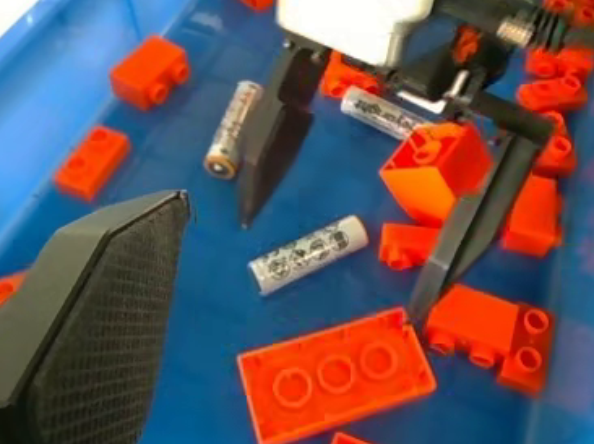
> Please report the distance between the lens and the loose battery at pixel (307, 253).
Around 0.239 m.
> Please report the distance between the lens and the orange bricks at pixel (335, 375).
Around 0.208 m.
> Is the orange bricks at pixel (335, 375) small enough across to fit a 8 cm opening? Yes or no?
Yes.
